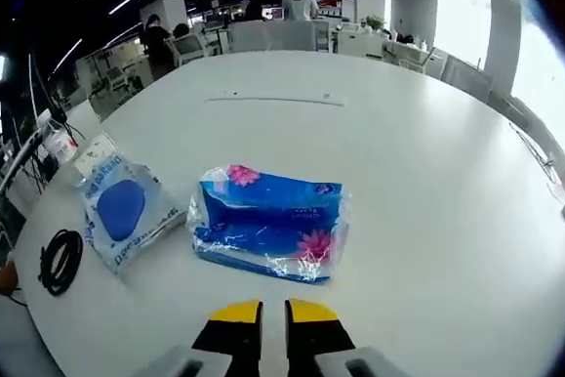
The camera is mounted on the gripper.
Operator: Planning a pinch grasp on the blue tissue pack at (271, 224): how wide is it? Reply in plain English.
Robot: About 14.1 centimeters, judging by the image.
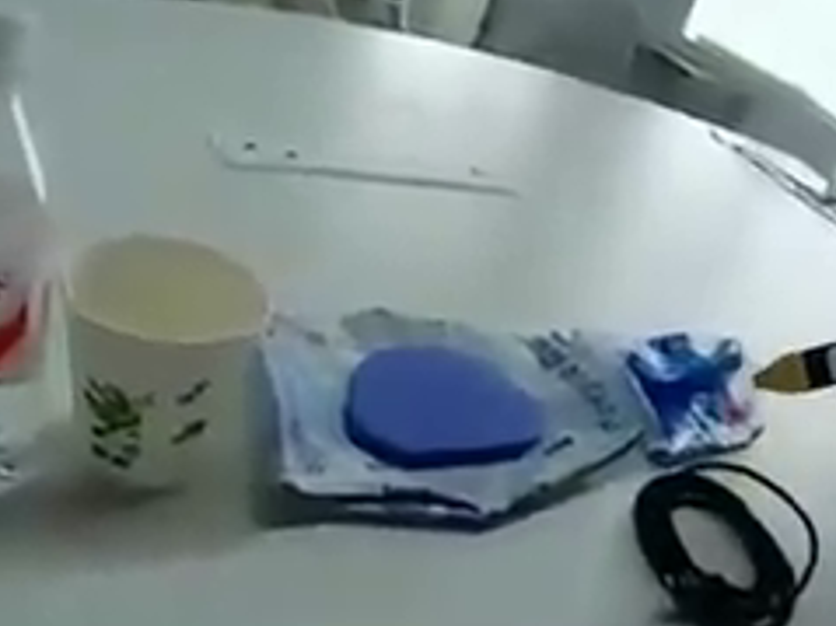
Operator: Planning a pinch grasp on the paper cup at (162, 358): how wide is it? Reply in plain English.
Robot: About 6.2 centimeters, judging by the image.
